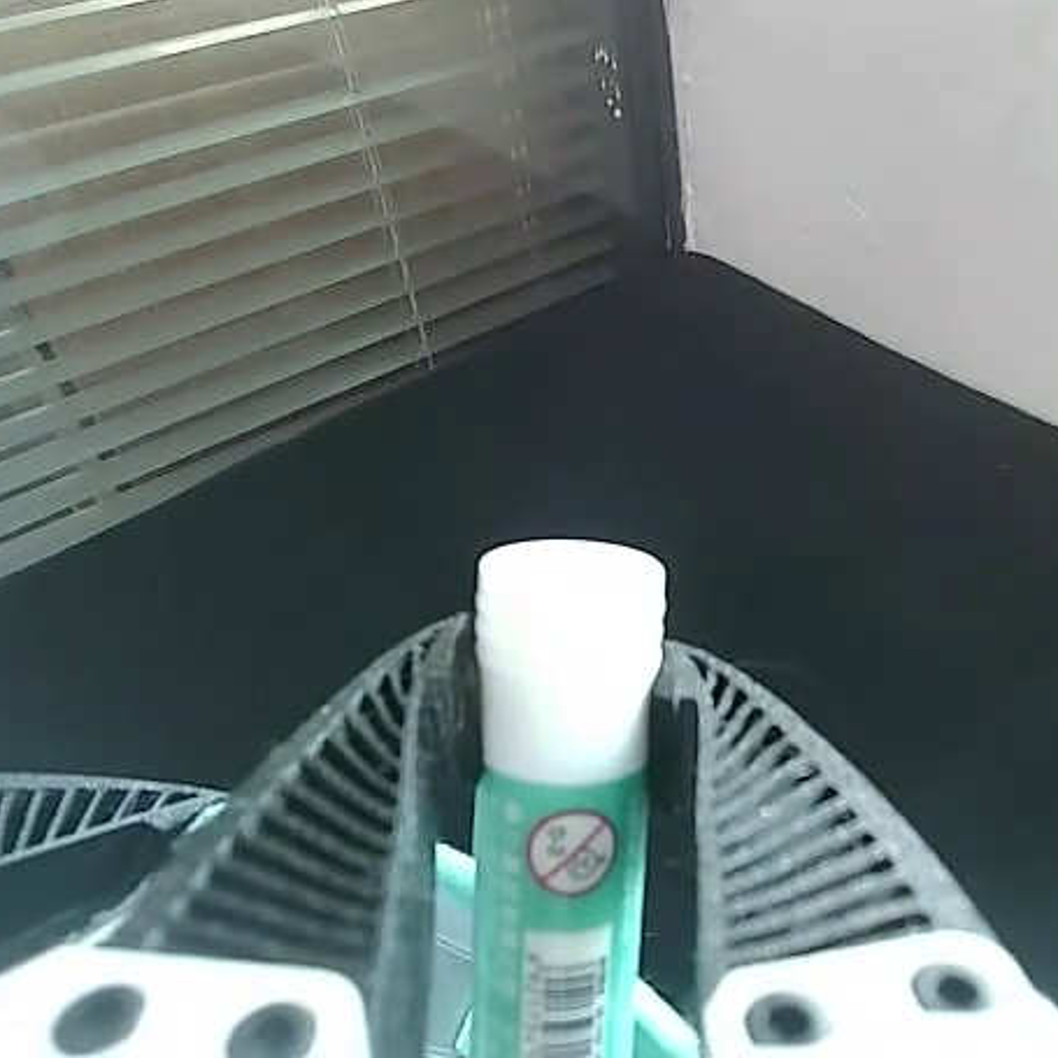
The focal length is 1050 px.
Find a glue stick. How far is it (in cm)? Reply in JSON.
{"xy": [570, 615], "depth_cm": 11.4}
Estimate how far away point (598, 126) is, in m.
0.754
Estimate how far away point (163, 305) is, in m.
0.635
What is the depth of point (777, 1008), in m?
0.077
